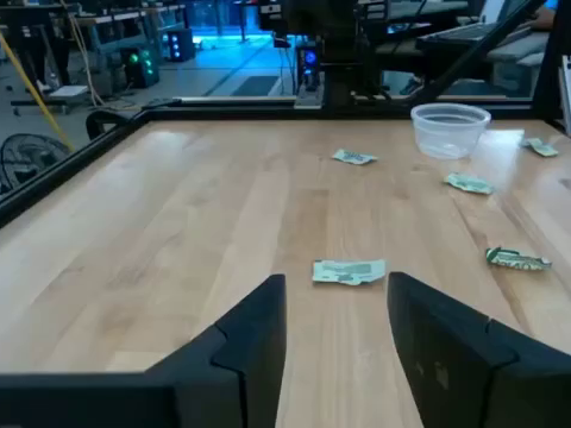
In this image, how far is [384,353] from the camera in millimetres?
251

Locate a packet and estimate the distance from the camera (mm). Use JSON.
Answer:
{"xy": [350, 272], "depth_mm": 324}

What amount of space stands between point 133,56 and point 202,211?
5350 millimetres

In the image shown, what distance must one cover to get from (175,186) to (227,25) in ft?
20.21

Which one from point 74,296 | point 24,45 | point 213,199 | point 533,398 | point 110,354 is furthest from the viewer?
point 24,45

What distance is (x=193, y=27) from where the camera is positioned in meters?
5.77

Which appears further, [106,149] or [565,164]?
[106,149]

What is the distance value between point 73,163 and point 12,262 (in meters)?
0.21

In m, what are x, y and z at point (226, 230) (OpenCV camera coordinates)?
(-0.059, 0.016, 0.394)

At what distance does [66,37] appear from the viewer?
442.8 cm

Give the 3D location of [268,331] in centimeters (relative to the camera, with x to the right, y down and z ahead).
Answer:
(-0.3, 2.3, 7.5)

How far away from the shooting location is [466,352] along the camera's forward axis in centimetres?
6.4

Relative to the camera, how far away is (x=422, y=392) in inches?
3.25

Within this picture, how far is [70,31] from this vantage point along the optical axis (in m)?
4.35

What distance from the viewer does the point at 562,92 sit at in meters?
0.61

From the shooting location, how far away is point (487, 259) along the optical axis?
0.33 metres

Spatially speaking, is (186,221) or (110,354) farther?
(186,221)

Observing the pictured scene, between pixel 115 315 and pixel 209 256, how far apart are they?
9.3cm
